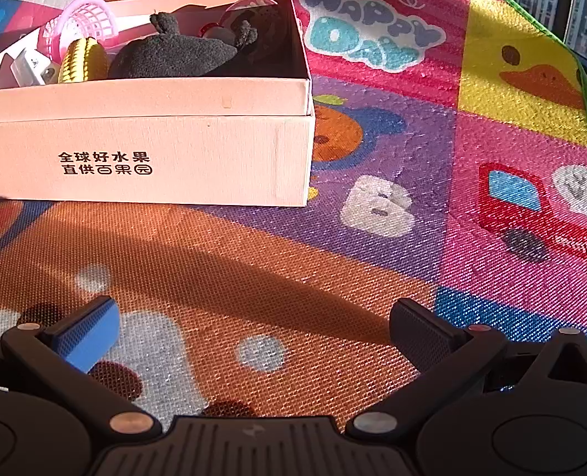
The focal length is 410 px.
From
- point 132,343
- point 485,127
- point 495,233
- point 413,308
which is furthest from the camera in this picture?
point 485,127

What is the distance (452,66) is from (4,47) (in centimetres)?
47.2

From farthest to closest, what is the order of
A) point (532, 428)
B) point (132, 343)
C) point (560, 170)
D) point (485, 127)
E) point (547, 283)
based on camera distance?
point (485, 127) > point (560, 170) > point (547, 283) > point (132, 343) > point (532, 428)

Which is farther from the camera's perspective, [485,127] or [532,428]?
[485,127]

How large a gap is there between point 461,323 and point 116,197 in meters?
0.173

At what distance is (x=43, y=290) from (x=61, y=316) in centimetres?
1.9

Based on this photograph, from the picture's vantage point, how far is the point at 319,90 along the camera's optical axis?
0.315 m

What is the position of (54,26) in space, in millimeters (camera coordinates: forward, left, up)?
(237, 173, 153)

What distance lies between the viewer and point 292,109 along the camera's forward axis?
6.63 inches

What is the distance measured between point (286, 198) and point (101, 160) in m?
0.092

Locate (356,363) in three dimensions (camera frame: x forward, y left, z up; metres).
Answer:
(0.145, -0.023, -0.046)

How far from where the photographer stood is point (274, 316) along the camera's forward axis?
15.9 centimetres

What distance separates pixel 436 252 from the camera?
0.189m

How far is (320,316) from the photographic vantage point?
160 mm

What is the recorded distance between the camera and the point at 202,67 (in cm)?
18.7

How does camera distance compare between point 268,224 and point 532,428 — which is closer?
point 532,428

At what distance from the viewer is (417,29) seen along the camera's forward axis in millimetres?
351

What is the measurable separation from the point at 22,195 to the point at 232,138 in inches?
4.94

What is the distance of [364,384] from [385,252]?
2.72 inches

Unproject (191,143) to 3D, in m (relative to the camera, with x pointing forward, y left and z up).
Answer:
(0.177, 0.045, 0.042)

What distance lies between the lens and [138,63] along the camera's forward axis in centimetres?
18.2

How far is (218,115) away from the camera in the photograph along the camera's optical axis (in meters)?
0.168

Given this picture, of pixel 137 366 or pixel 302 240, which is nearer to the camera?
pixel 137 366
